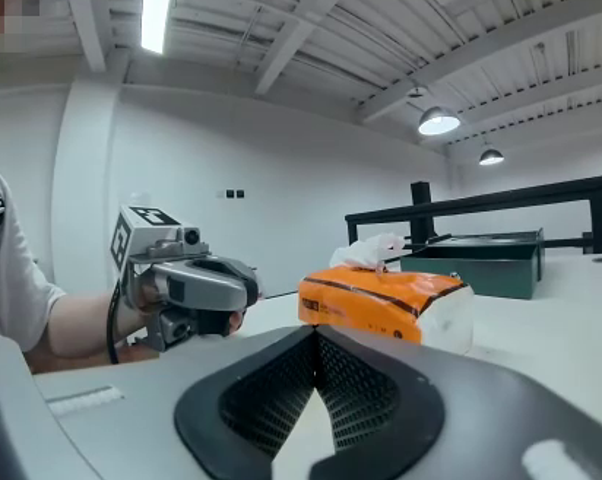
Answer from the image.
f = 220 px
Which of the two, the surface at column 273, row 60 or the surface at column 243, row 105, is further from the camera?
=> the surface at column 243, row 105
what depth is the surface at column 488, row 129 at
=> approx. 3.63 metres
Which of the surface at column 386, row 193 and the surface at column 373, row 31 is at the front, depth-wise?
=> the surface at column 373, row 31
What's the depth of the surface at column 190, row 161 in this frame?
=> approx. 2.25 metres
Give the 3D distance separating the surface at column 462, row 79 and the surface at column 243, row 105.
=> approx. 3.26 metres
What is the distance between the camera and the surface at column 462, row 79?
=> approx. 2.33 metres
